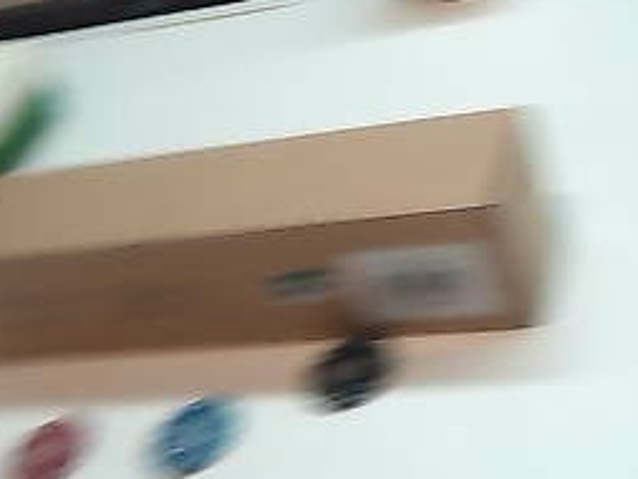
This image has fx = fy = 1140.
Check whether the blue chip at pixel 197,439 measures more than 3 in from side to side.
No
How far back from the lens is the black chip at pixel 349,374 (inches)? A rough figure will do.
Estimated at 19 in.
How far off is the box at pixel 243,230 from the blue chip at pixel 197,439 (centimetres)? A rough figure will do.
Just about 9 cm.
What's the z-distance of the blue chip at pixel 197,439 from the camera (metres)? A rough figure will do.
I'd estimate 0.48 m.
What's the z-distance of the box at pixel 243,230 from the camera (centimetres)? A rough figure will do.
47 cm or so.
